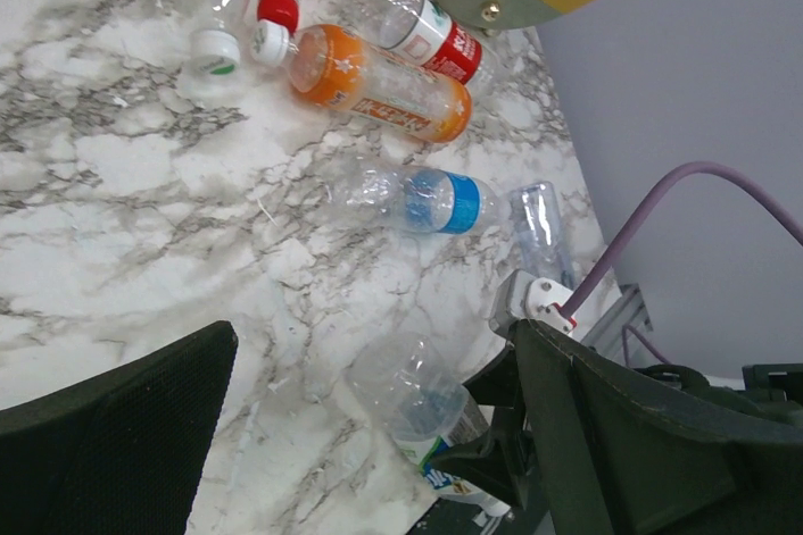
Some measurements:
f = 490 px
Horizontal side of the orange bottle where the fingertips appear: right
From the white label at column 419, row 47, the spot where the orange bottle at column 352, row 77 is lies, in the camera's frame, 5.8 cm left, 6.5 cm down and 9.0 cm back.
